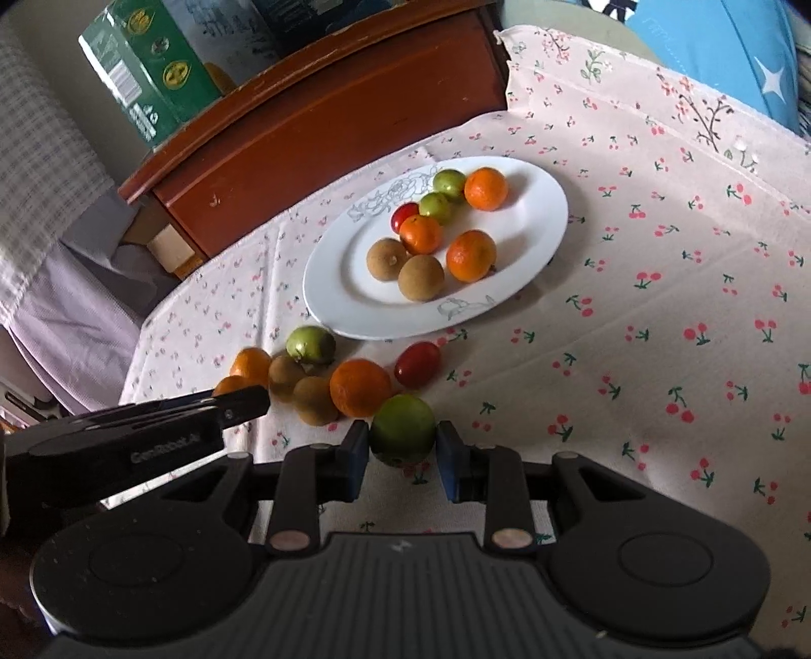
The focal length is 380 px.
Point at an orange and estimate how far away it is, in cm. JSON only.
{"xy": [485, 186], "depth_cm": 24.7}
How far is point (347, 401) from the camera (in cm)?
19.1
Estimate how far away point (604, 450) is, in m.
0.14
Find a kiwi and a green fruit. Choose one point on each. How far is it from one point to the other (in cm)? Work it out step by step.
Kiwi: at (420, 280), depth ~ 22.0 cm
Green fruit: at (404, 426), depth ~ 13.6 cm
Gap across the image ~ 6.8 cm
Depth gap = 22.0 - 13.6 = 8.4 cm
Straight-line distance = sqrt(gap across the image**2 + depth gap**2) = sqrt(6.8**2 + 8.4**2) = 10.8 cm
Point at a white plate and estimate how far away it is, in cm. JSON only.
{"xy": [344, 298], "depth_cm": 26.3}
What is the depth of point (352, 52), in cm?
29.8
